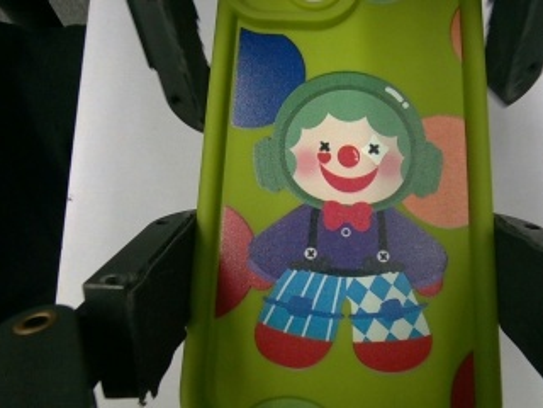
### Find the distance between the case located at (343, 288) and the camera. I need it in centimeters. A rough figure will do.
8 cm.

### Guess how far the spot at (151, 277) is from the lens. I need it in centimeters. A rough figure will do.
6 cm.

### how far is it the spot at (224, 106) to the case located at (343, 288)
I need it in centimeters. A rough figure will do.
5 cm.

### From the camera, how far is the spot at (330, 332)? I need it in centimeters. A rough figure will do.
8 cm.

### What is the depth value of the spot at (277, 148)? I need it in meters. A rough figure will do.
0.08 m.

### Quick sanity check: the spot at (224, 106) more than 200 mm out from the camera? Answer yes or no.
No.

